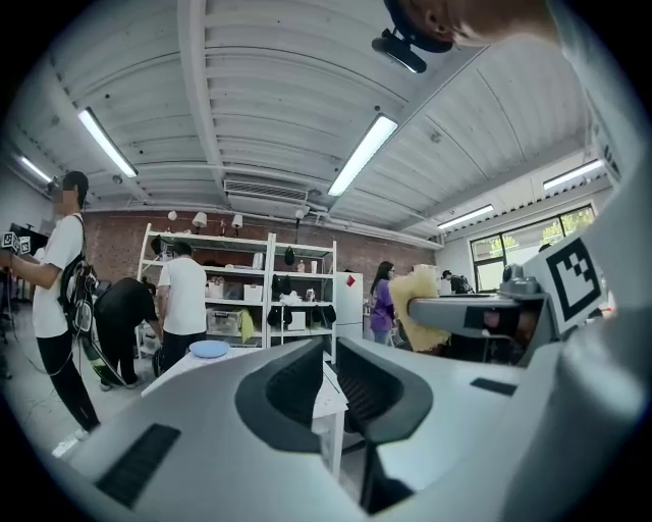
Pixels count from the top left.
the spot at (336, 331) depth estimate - 222 cm
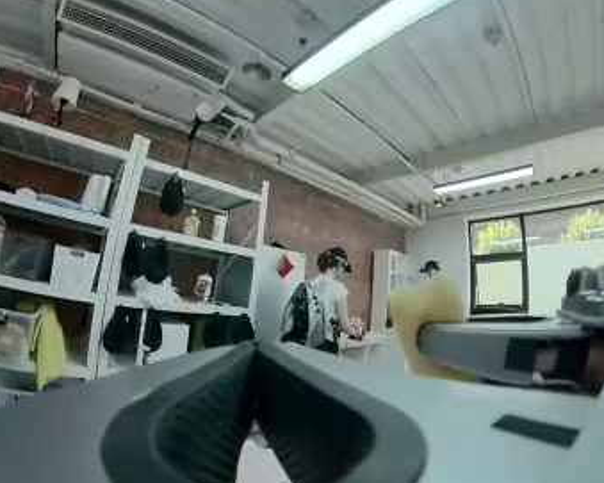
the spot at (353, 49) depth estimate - 129 cm
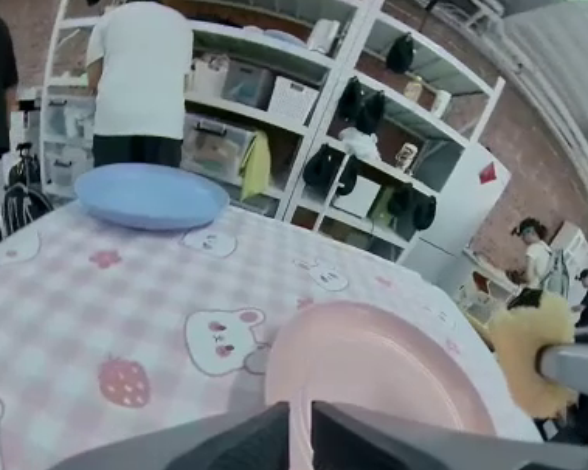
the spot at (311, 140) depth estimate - 141 cm
